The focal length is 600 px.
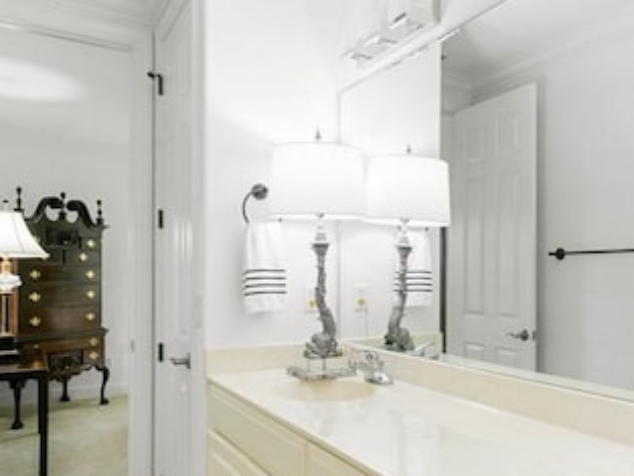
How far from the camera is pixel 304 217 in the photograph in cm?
223

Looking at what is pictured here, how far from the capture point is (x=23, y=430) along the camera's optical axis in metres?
4.95

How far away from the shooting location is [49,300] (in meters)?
5.66

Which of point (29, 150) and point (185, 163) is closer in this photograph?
point (185, 163)

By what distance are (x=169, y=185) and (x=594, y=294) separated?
81.1 inches

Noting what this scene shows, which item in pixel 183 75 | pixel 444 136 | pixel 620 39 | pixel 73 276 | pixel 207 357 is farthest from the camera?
pixel 73 276

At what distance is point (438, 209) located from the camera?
1.95 metres

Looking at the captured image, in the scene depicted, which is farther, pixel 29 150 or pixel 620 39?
pixel 29 150

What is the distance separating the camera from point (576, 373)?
137 cm

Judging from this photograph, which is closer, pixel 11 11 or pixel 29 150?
pixel 11 11

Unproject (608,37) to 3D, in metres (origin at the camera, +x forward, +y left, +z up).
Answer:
(1.34, -0.68, 0.47)

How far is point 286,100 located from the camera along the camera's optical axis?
248 cm

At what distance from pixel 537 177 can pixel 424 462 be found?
82 centimetres

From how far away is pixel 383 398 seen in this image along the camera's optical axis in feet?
5.95

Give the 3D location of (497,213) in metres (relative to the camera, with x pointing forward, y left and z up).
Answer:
(1.68, -0.52, 0.07)

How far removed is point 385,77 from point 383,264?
0.71m

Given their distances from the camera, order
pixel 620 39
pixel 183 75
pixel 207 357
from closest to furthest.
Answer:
pixel 620 39 → pixel 207 357 → pixel 183 75

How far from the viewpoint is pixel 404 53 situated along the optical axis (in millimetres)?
2171

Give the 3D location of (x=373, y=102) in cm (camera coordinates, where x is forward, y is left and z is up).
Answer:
(236, -23, 52)

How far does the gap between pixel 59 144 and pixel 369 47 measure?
15.5 feet

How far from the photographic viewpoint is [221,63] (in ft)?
7.81

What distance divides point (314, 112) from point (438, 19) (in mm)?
689

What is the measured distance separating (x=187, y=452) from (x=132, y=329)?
0.79 m
